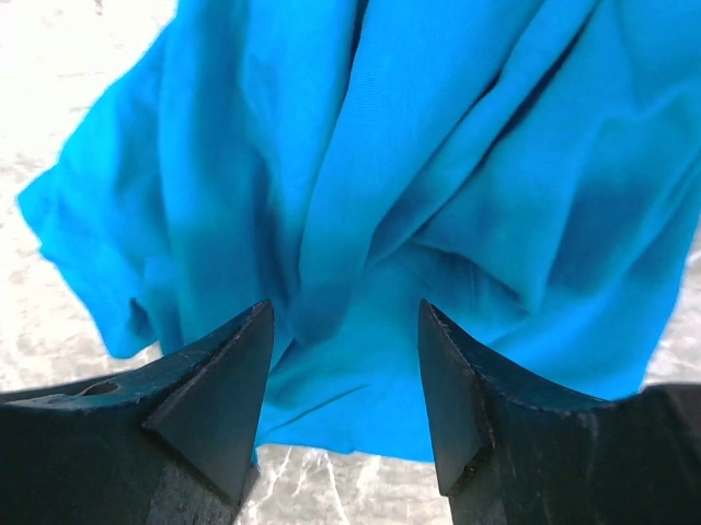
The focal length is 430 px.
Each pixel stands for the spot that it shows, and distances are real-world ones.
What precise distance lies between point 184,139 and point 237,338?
80mm

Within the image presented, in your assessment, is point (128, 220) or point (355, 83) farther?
point (128, 220)

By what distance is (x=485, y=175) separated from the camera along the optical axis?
0.455 feet

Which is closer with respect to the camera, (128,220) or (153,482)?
(153,482)

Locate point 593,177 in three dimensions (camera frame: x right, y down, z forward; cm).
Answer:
(8.4, -3.0, 15.3)

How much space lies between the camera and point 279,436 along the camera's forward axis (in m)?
0.265

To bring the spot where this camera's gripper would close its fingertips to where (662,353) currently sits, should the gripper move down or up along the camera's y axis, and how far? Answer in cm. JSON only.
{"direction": "down", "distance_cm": 2.4}

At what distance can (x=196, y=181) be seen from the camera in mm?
153

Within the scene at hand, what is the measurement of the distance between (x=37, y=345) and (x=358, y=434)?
224 millimetres

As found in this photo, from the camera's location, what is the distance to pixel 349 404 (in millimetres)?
244

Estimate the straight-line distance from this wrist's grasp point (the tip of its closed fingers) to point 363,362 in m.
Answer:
0.087

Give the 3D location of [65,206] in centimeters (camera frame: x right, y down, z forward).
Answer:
(-14.8, -2.7, 21.5)

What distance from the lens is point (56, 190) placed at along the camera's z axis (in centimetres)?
21.4

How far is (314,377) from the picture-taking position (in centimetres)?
23.5

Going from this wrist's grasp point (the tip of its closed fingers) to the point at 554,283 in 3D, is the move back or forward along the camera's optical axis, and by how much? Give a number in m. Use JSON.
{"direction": "forward", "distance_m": 0.027}

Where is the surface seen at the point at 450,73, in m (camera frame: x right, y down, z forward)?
(0.025, -0.051, 0.117)

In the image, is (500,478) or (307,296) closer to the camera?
(500,478)

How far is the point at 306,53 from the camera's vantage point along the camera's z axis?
0.128 meters

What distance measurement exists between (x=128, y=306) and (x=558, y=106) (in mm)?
231

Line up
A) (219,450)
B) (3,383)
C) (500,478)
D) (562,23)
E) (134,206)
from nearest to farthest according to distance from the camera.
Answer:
(500,478) → (219,450) → (562,23) → (134,206) → (3,383)

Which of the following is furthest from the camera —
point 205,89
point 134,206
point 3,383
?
point 3,383

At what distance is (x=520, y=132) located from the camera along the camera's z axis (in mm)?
131

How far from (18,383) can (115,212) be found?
0.215 metres

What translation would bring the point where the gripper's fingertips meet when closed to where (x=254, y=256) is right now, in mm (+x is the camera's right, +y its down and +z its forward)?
(-35, -20, 15)

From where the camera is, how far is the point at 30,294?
0.885ft

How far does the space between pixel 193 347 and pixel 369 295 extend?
111mm

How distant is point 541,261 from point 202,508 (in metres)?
0.120
